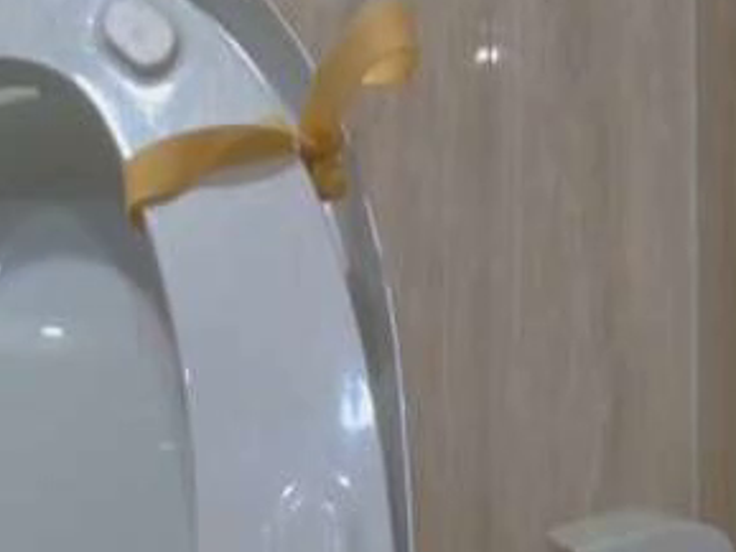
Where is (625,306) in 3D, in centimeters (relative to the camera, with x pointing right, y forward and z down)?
(22.2, 72.1, 2.1)

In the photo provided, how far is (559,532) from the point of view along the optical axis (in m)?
0.628

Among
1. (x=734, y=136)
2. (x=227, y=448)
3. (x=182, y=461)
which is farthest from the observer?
(x=734, y=136)

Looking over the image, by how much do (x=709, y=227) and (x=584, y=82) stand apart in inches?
5.65

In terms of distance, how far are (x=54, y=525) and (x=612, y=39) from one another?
573mm

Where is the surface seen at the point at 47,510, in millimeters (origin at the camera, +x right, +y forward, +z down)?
(-157, 401, 86)

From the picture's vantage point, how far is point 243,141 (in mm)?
382

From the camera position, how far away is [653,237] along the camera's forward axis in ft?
2.402

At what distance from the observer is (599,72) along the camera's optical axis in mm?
756

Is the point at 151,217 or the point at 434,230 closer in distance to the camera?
the point at 151,217

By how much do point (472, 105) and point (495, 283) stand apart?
119mm

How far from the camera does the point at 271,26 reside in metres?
0.414

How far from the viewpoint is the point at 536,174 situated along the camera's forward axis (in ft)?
2.421

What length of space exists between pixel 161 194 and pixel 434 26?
42.9 cm

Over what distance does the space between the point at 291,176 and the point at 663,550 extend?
335 millimetres

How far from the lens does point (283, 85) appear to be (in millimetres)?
407

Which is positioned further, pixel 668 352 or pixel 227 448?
pixel 668 352

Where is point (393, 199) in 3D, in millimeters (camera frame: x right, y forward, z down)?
(23, 727, -47)

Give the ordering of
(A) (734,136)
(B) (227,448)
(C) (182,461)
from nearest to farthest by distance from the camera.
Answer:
(B) (227,448) → (C) (182,461) → (A) (734,136)

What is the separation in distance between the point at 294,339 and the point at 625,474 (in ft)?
1.429

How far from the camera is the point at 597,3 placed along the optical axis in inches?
30.17

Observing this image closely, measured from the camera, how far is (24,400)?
412 mm

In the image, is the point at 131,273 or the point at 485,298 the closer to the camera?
the point at 131,273
